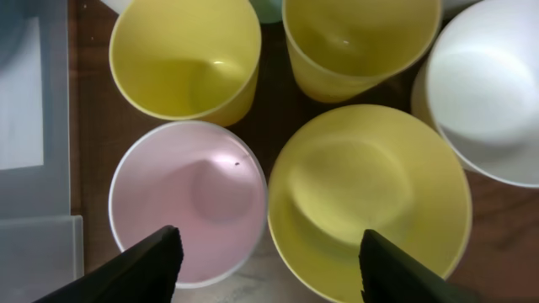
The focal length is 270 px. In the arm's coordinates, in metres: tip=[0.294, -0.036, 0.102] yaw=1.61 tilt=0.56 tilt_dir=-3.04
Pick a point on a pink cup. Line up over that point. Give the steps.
Pink cup: pixel (188, 184)
Going straight down, the gripper lands at: (271, 224)
Gap right in the picture ≈ -0.063 m
Gap up in the picture ≈ 0.022 m
Picture right, in the arm's axes = (cos(yaw), sin(yaw)) = (cos(1.61), sin(1.61)) = (-0.039, 0.999)
Picture up, in the arm's axes = (-sin(yaw), cos(yaw)) = (-0.999, -0.039)
Move = gap right * picture right + gap up * picture up = -0.063 * (-0.039, 0.999) + 0.022 * (-0.999, -0.039) = (-0.020, -0.064) m
New position = tip + move = (0.294, -0.036) + (-0.020, -0.064) = (0.274, -0.100) m
Length of the move = sqrt((-0.020)^2 + (-0.064)^2) = 0.067 m
Lined up already (within 0.02 m)? 0.067 >= 0.02, so no
